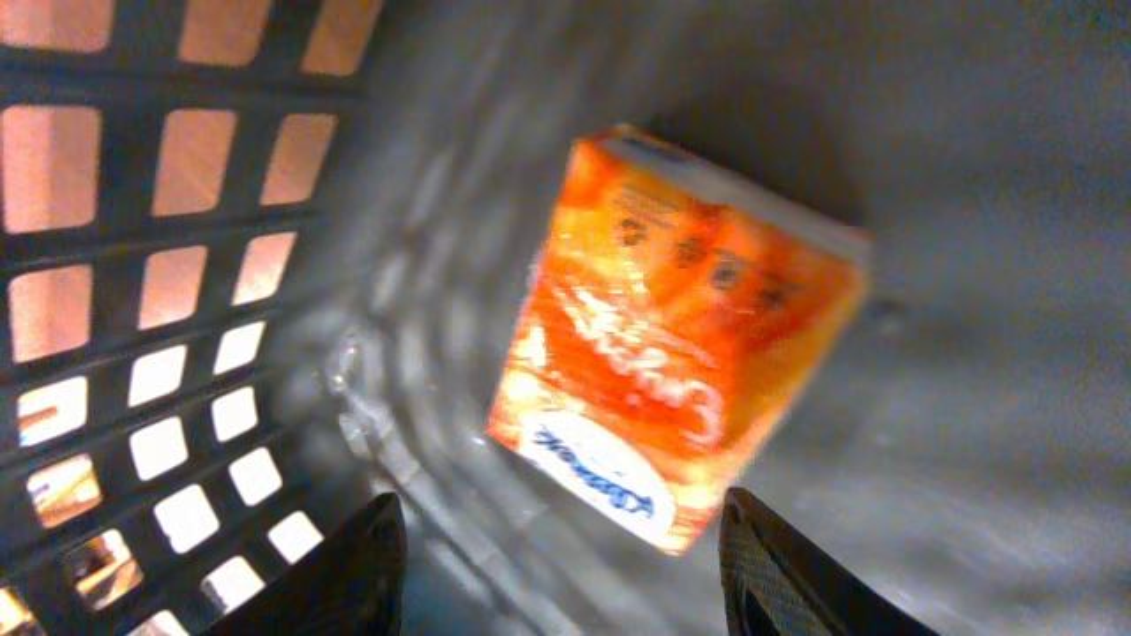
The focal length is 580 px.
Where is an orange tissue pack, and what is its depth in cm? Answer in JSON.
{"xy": [700, 281], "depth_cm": 9.4}
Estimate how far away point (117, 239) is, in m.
0.114
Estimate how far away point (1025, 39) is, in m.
0.085
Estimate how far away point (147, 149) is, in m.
0.104
